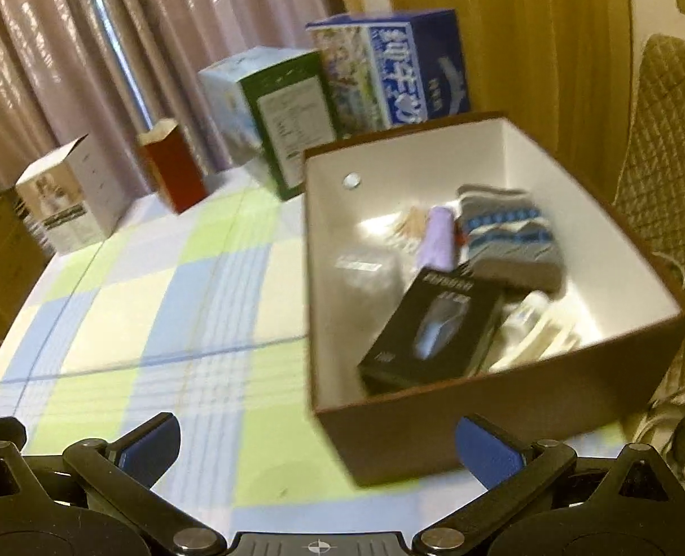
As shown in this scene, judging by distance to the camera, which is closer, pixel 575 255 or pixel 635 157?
pixel 575 255

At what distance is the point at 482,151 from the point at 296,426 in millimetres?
376

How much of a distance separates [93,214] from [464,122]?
2.053 feet

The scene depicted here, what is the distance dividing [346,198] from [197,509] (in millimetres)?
379

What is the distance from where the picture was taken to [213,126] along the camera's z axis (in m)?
1.474

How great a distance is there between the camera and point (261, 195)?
66.5cm

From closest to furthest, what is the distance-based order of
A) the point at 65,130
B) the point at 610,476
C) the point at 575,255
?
the point at 610,476
the point at 575,255
the point at 65,130

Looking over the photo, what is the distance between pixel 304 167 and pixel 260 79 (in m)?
0.181

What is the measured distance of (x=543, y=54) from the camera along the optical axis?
2.138 feet

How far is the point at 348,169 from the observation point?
486 mm

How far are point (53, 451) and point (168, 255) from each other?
333 millimetres

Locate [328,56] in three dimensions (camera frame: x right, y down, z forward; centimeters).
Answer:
(-2.0, -38.6, 66.1)

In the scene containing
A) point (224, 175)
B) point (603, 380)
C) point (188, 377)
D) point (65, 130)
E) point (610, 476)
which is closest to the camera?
point (610, 476)

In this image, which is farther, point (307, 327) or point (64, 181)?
point (64, 181)

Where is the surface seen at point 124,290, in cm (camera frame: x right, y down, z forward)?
(-31.7, 1.3, 56.1)

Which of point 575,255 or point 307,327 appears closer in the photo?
point 307,327

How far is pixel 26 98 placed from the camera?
1.212 meters

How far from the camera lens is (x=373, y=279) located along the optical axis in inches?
13.76

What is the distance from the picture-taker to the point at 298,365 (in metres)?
0.393

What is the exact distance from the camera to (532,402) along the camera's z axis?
0.742 ft

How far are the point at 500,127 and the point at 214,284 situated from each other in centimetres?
40.2

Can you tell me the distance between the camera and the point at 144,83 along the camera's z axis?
130.0cm

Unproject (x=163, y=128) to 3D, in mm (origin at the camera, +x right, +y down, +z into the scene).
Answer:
(-296, -259, 640)
